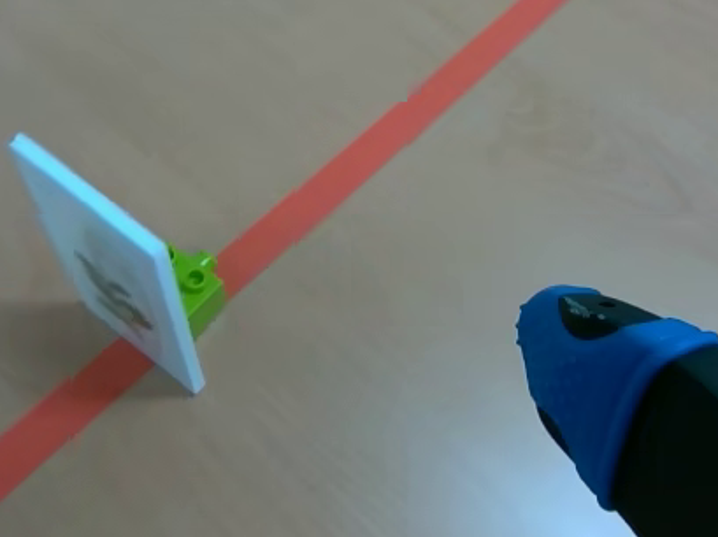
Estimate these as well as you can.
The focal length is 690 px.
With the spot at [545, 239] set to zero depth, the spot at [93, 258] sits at -8.7 cm.
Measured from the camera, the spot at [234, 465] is 25.3 cm away.
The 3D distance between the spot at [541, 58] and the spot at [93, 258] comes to 25.8 cm.
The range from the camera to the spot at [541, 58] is 37.1 cm.
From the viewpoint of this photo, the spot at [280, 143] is 33.4 cm away.
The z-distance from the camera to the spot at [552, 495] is 25.4 cm.
